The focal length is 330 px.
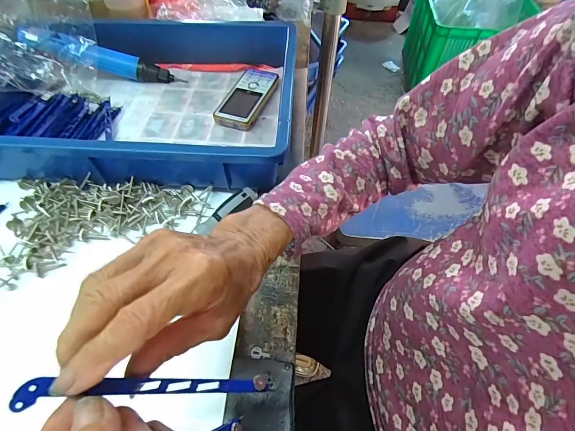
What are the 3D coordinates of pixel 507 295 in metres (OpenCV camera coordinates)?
(0.120, 0.044, 0.181)

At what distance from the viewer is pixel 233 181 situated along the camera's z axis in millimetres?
400

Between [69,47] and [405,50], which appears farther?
[405,50]

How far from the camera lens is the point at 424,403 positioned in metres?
0.25

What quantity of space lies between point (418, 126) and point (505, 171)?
0.08 meters

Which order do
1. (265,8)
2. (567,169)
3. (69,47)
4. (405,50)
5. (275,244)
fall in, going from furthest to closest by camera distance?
1. (405,50)
2. (265,8)
3. (69,47)
4. (275,244)
5. (567,169)

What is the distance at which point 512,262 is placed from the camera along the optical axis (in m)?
0.18

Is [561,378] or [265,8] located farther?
[265,8]

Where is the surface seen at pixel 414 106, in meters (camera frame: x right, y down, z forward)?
(0.102, -0.087, 0.265)

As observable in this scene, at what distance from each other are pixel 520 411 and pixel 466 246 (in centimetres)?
11.1

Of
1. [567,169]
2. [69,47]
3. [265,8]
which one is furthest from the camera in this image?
[265,8]

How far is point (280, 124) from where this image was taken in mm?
363

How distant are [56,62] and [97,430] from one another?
0.54m

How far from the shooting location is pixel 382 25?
2.50 meters

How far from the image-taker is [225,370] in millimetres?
285

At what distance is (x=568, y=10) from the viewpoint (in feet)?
0.60

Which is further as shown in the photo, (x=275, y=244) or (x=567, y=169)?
(x=275, y=244)

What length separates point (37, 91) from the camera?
0.50 metres

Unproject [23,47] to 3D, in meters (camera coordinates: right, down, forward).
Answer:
(-0.375, -0.238, 0.469)

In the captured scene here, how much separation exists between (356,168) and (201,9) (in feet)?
1.49

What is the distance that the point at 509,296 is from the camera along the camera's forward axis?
0.18 m

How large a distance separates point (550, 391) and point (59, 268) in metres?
0.42

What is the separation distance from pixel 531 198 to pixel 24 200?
487 mm
